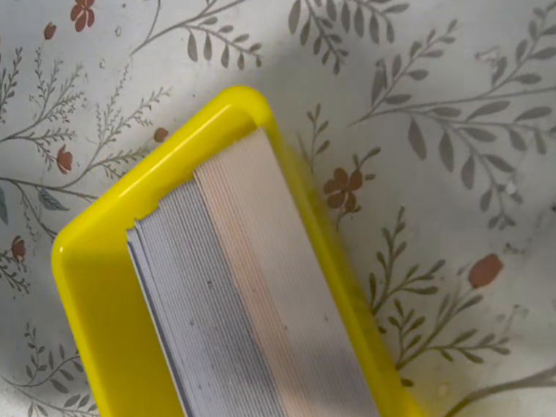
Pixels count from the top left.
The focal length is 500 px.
1. How far into the scene is the surface at [1, 74], counting from the camera in m? Digits only.
0.252
2. The surface at [465, 62] — depth in m? Digits only.
0.146
3. Calculate the distance from the surface at [383, 252] to the surface at [274, 202]. In m, please. Digits only.
0.048
4. How far off is the surface at [410, 9] from the surface at [1, 74] in m? Digits only.
0.200
5. How far apart, point to point, are the surface at [246, 109] and the surface at [454, 272] in m? Digits only.
0.072
6. From where the camera sits, does the surface at [454, 272] lie nearer than the surface at [274, 202]?
no
7. Depth to the surface at [410, 9], please. In m, please. Digits only.
0.155
8. What is the depth value of the surface at [246, 109] in m? Digits only.
0.130
